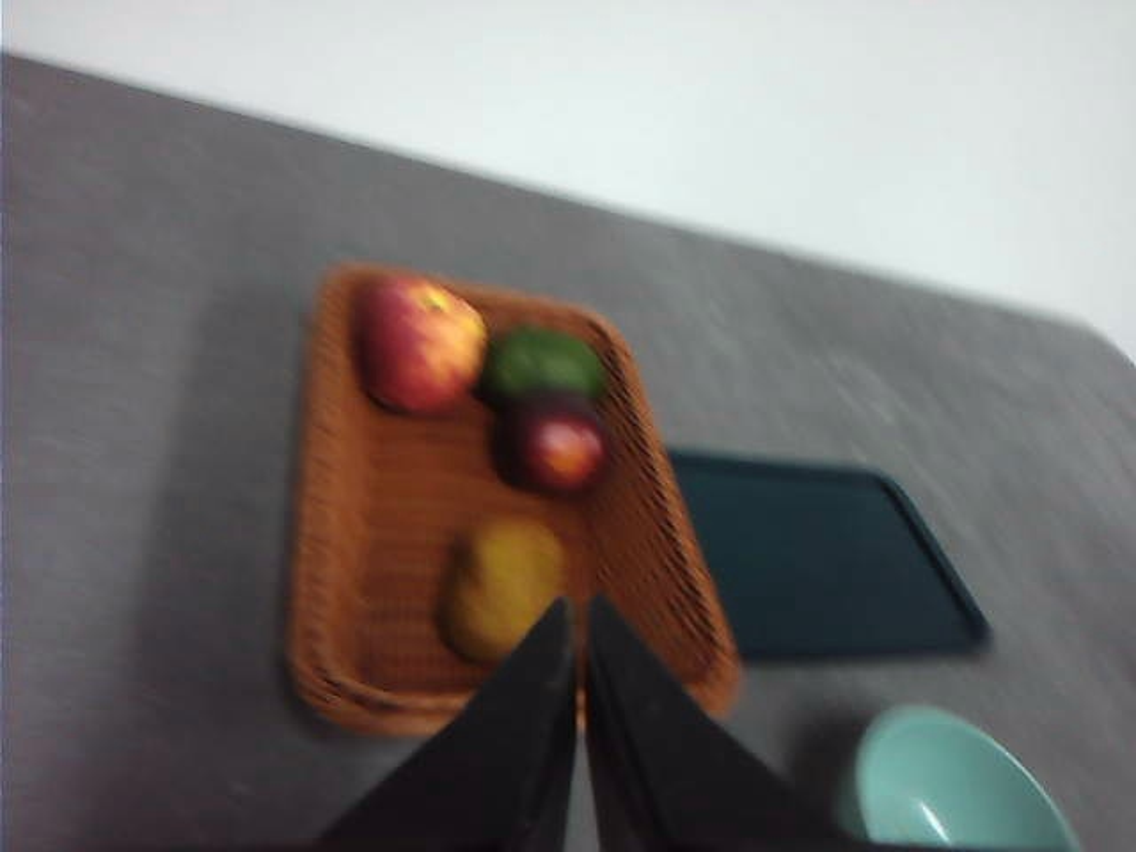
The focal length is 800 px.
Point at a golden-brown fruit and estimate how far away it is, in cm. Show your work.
Position in the image: (501, 588)
Edges: (449, 640), (547, 527)
Size in pixels = √((547 - 449)² + (640 - 527)²) = 150 px
Real size ≈ 6.9 cm
Depth = focal length × real size / size in pixels = 800 × 6.9 / 150 = 36.8 cm
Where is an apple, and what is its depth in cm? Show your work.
Position in the image: (423, 343)
Edges: (414, 415), (425, 279)
Size in pixels = √((425 - 414)² + (415 - 279)²) = 136 px
Real size ≈ 7.8 cm
Depth = focal length × real size / size in pixels = 800 × 7.8 / 136 = 45.9 cm
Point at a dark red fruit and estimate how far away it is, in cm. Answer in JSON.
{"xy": [554, 446], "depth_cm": 43.7}
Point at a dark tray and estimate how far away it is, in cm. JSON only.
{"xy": [817, 556], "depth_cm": 54.0}
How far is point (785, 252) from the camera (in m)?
0.902
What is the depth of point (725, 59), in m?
0.740
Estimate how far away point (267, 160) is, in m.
0.638
